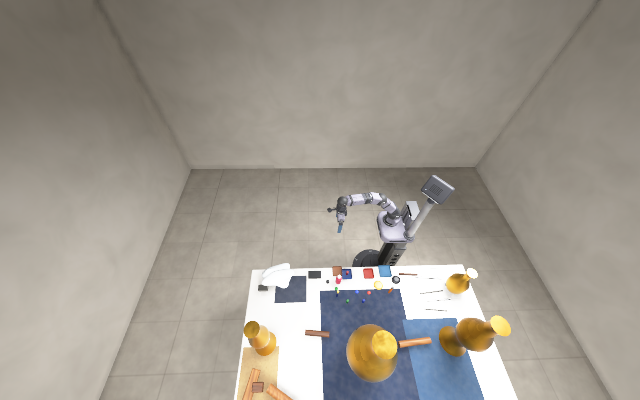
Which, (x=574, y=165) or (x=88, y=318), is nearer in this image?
(x=88, y=318)

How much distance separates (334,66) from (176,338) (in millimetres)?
3273

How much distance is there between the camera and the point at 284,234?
3.157 metres

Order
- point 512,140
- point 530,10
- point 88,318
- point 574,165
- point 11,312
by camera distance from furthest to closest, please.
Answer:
point 512,140 → point 574,165 → point 530,10 → point 88,318 → point 11,312

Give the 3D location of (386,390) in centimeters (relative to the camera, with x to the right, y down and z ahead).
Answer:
(44.9, 128.7, 163.7)

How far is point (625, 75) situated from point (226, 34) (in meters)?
3.612

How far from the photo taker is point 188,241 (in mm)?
3063

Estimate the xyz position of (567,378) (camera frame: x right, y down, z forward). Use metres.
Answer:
(2.344, 1.691, 2.294)

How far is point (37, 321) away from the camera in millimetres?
1653

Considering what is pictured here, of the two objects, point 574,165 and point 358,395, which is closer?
point 358,395

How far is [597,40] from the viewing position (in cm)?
228.7

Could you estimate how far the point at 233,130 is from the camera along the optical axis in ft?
10.760

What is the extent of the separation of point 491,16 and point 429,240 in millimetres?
2454

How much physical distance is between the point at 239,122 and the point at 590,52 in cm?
379.4

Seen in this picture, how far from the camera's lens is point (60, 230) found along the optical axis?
1.813 m

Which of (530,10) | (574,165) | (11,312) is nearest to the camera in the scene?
(11,312)

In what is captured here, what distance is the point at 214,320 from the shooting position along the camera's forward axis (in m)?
2.522

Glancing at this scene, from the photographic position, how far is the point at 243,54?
2537 mm

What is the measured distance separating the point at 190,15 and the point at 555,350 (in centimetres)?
481.9

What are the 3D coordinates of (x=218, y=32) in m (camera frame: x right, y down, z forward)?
(-0.994, -1.641, 2.372)

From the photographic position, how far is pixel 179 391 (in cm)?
216.7

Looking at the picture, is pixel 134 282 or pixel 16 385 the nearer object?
pixel 16 385

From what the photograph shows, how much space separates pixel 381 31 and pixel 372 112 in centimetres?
90.7
